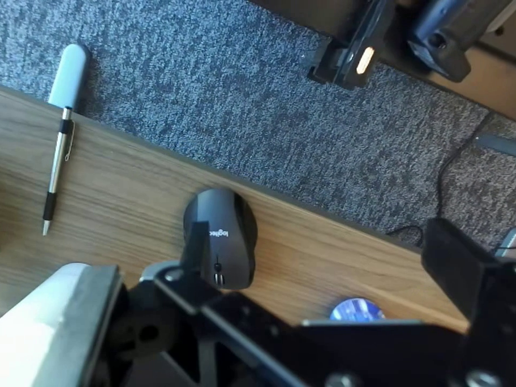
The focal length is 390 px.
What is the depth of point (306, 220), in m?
0.37
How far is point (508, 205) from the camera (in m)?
1.15
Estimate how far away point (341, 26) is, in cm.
30.9
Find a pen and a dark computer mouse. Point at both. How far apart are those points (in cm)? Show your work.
Pen: pixel (65, 135), depth ≈ 34.6 cm
Dark computer mouse: pixel (217, 207), depth ≈ 34.4 cm
Difference in the image plane ≈ 14.8 cm
Depth difference = 34.6 - 34.4 = 0.2 cm
Total distance = √(difference in the image plane² + depth difference²) = √(14.8² + 0.2²) = 14.8 cm
